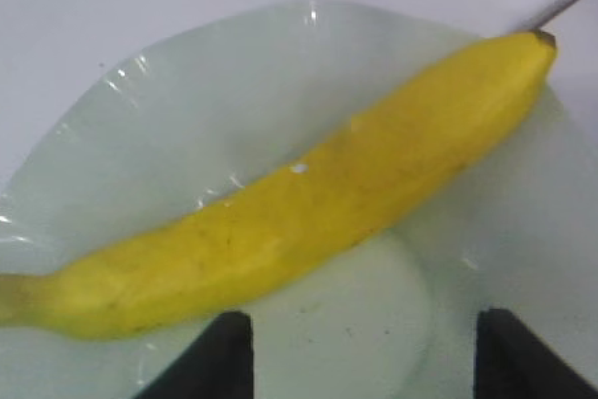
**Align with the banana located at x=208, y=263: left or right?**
Easy: left.

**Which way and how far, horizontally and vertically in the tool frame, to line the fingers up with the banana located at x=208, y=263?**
It's 2 in left and 1 in down.

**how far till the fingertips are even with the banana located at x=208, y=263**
3 in or so.

